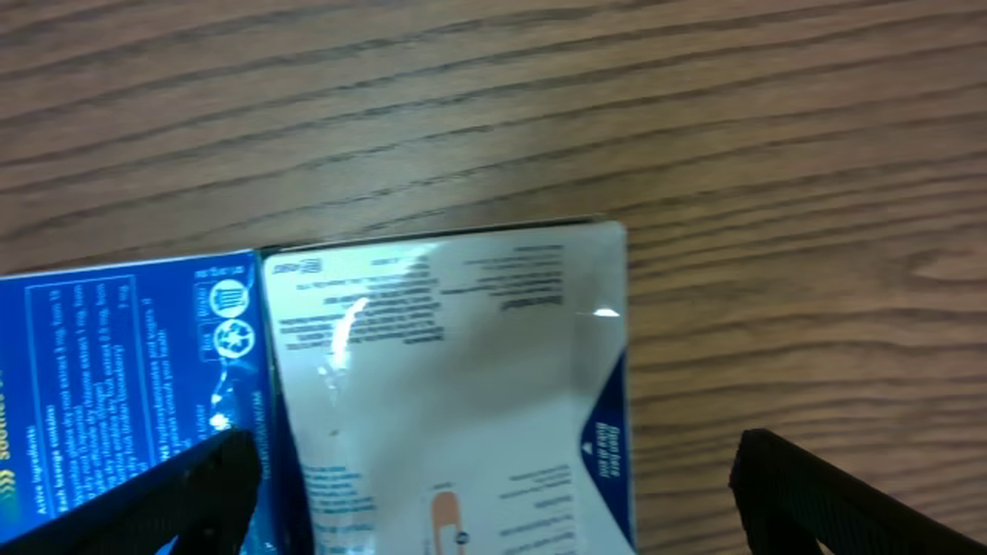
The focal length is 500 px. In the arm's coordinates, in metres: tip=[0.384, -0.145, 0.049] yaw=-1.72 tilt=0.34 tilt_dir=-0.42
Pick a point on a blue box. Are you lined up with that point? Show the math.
Blue box: at (134, 349)
Spot straight below the gripper: (480, 419)
Gap right in the picture ~ -0.078 m
Gap up in the picture ~ 0.017 m
Picture right, in the arm's axes = (cos(yaw), sin(yaw)) = (cos(-1.72), sin(-1.72)) = (-0.149, -0.989)
Picture up, in the arm's axes = (-sin(yaw), cos(yaw)) = (0.989, -0.149)
Move = gap right * picture right + gap up * picture up = -0.078 * (-0.149, -0.989) + 0.017 * (0.989, -0.149) = (0.028, 0.075) m
Target = tip + move = (0.384, -0.145) + (0.028, 0.075) = (0.412, -0.070) m
Distance to move = sqrt(0.028**2 + 0.075**2) = 0.080 m
Lined up (within 0.02 m)? 0.080 >= 0.02, so no
